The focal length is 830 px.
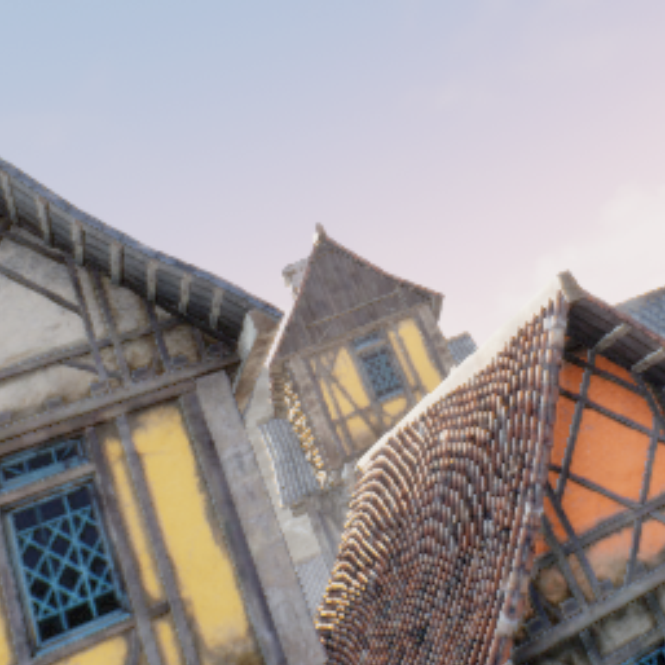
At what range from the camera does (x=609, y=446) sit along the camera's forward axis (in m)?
8.92

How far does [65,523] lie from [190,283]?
251 centimetres

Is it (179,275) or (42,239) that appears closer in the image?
(179,275)

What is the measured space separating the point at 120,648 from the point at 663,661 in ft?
17.4

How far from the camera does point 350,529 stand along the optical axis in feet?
51.1

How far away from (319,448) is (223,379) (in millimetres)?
12900

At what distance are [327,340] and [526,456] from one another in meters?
14.4

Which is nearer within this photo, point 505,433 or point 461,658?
point 461,658

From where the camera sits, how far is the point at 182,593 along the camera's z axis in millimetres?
8408

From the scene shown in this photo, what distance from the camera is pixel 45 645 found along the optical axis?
26.4 feet

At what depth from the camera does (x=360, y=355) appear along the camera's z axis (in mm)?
22255

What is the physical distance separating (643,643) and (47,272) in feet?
23.7

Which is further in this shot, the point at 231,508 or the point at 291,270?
the point at 291,270

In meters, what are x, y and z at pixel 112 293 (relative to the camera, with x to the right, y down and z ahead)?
(-2.37, -0.49, 9.18)

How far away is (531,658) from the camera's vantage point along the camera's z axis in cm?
800

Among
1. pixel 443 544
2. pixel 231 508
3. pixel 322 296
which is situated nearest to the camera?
pixel 231 508

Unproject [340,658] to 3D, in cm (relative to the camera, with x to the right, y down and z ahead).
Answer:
(16, 447, 1275)

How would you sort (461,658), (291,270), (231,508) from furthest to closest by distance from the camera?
(291,270)
(231,508)
(461,658)

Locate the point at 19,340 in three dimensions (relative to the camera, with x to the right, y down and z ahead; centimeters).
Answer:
(-319, 0, 882)

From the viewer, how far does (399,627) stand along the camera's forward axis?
10.6 meters

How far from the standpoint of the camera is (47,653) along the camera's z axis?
26.3 ft

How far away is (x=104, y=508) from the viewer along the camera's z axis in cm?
851

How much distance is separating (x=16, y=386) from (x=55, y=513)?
1.30 meters
